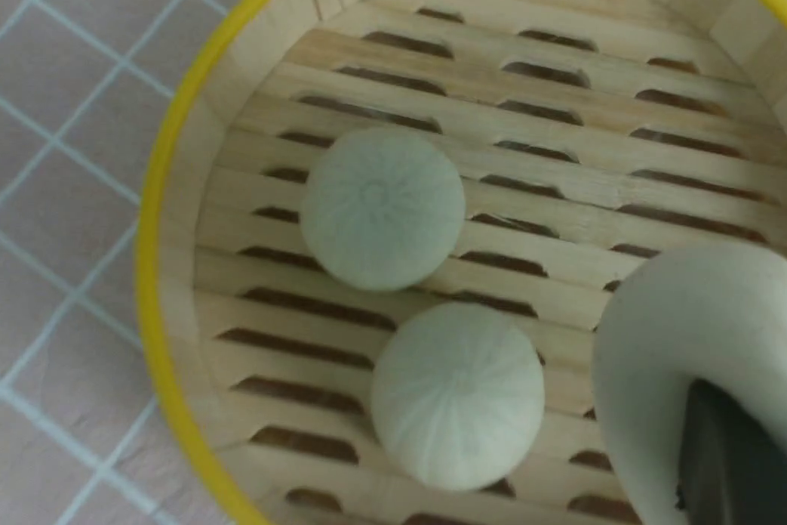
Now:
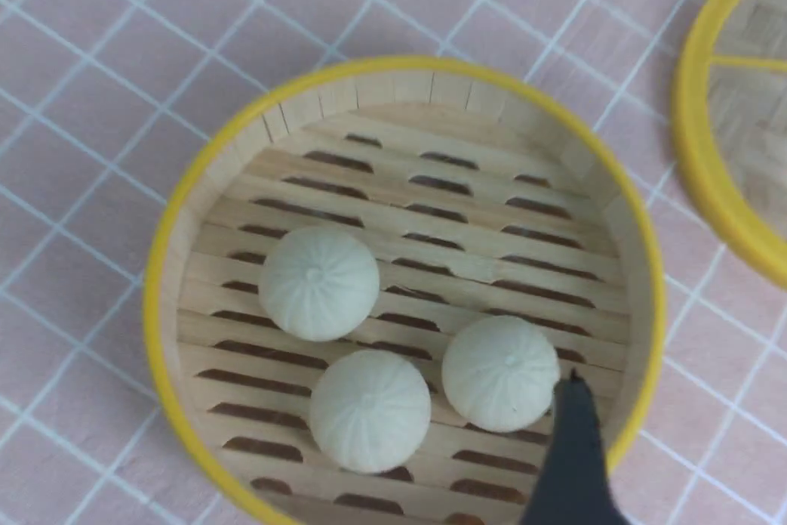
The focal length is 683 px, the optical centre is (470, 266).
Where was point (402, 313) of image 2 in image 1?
[495, 251]
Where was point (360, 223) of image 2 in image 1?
[436, 128]
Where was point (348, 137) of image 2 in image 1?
[420, 12]
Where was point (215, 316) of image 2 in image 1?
[243, 254]
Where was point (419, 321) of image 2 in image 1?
[518, 262]
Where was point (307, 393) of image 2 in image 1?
[367, 365]
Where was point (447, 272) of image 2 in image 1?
[556, 193]
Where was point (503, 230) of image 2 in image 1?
[633, 134]
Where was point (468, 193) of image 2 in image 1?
[583, 85]
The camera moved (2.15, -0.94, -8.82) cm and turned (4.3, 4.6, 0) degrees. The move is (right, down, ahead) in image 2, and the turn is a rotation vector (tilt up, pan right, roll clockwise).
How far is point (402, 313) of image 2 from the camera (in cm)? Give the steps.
Same point in image 1: (495, 251)
Lens distortion: small
With the camera's turn undone = (495, 251) rotated by (-4.3, -4.6, 0) degrees = (440, 302)
Parallax in x = 440 - 402 = 38 px
Pixels from centre = 440 - 470 = -30 px
Depth = (focal length × move right - pixels from centre × move ahead) / parallax = (683 × 2.15 - (-30) × (-8.82)) / 38 = (1468.45 - 264.6) / 38 = 1203.85 / 38 = 31.7 cm
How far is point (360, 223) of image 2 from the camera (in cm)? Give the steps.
Same point in image 1: (436, 128)
Lens distortion: small
With the camera's turn undone = (436, 128) rotated by (-4.3, -4.6, 0) degrees = (381, 180)
Parallax in y = 180 - 223 = -43 px
Pixels from centre = 180 - 266 = -86 px
Depth = (focal length × move down - pixels from centre × move ahead) / parallax = (683 × (-0.94) - (-86) × (-8.82)) / (-43) = (-642.02 - 758.52) / (-43) = -1400.54 / (-43) = 32.6 cm
